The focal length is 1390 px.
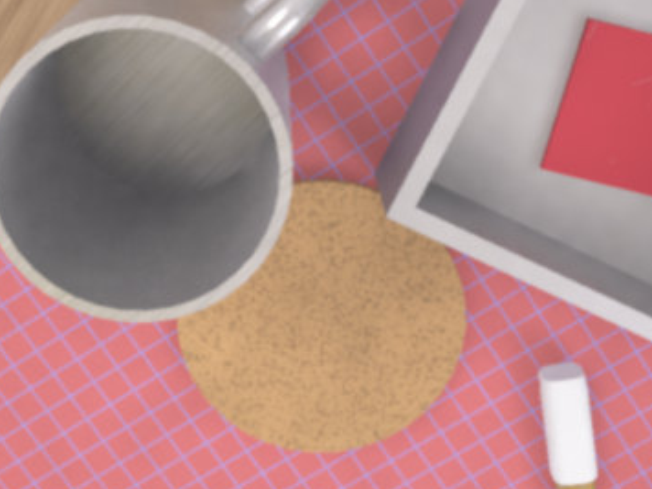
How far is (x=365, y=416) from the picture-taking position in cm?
46.6

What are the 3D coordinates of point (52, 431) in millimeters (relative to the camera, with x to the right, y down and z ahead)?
(-93, 64, 469)

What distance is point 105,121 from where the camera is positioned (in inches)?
17.03

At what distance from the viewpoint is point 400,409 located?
18.33 inches

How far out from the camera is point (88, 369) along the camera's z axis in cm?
46.2

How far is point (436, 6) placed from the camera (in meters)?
0.43

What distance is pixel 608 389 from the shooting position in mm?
470

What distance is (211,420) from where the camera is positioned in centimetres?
46.9

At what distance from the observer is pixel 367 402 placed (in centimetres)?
46.4

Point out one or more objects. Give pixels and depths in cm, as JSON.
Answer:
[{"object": "tile", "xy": [640, 112], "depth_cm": 43.5}, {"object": "coaster", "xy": [332, 326], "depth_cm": 45.6}, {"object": "mug", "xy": [154, 136], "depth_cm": 43.5}, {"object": "plug", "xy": [570, 440], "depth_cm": 45.9}]

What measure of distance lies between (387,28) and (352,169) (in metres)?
0.05

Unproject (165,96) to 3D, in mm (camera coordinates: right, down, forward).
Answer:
(-50, -46, 431)
